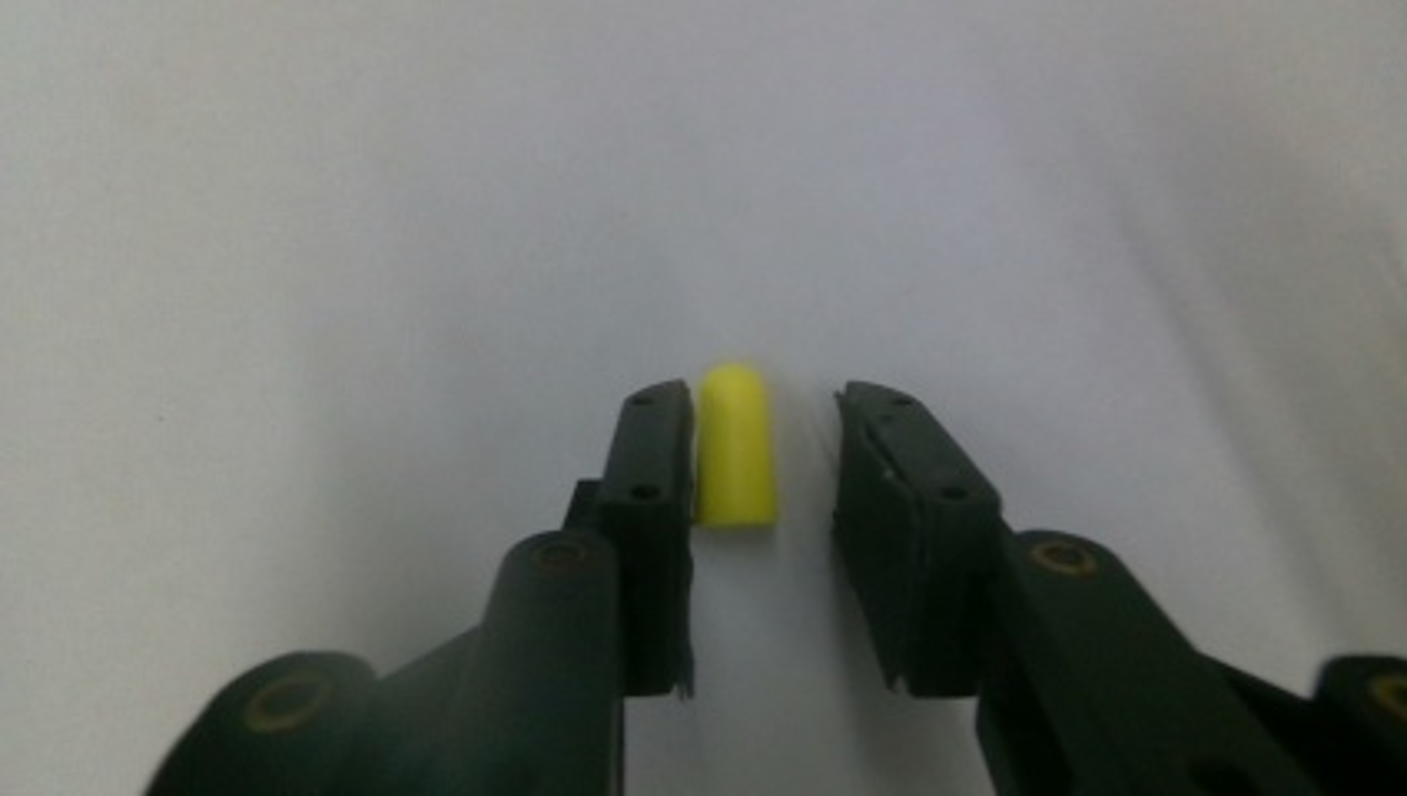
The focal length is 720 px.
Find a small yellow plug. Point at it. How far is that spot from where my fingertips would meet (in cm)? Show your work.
Where the fingertips would meet: at (759, 439), depth ≈ 11.2 cm
Small yellow plug: at (731, 449), depth ≈ 9.7 cm
Forward = object depth - fingertip depth = 9.7 - 11.2 = -1.5 cm
Right of the fingertips ≈ -0.5 cm
Down from the fingertips ≈ 0.1 cm
Distance = √(forward² + right² + down²) = √((-1.5)² + (-0.5)² + 0.1²) = 1.6 cm
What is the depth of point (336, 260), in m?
0.13
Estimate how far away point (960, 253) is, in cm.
11.7
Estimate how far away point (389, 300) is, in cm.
12.5
